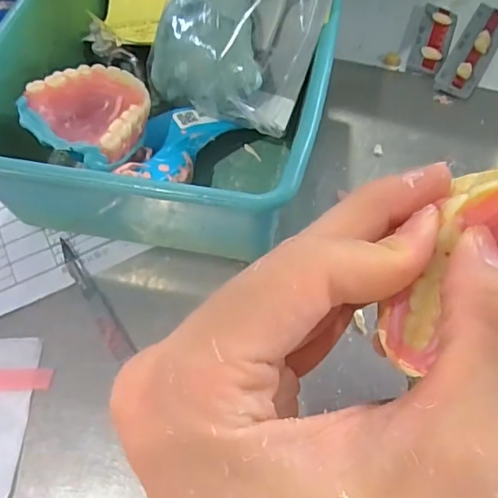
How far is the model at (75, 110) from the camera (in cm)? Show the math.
Endpoints: (16, 106), (150, 106)
True size ≈ 6.4 cm
Apparent size = 150 - 16 = 134 px
Focal length ≈ 520 px
Depth = focal length · true size / apparent size = 520 · 6.4 / 134 = 24.8 cm
